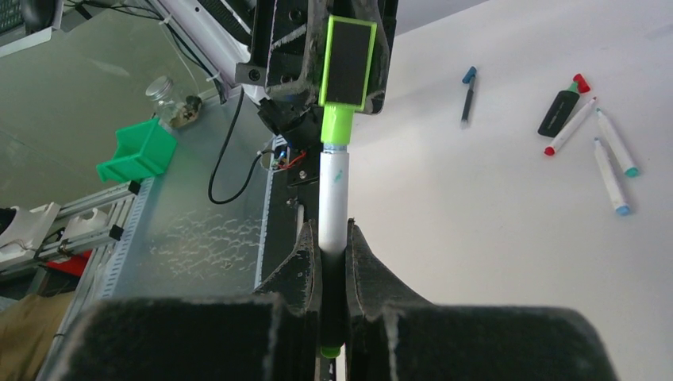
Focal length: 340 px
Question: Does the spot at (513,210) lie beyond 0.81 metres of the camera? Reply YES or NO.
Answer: NO.

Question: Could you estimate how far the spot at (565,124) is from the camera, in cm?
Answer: 46.7 centimetres.

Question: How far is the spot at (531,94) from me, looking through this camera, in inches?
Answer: 20.3 inches.

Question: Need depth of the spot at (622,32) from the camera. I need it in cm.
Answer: 50.9 centimetres.

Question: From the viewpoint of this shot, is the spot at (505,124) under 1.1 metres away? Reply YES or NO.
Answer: YES.

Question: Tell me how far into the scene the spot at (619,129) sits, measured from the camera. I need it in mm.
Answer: 433 millimetres.

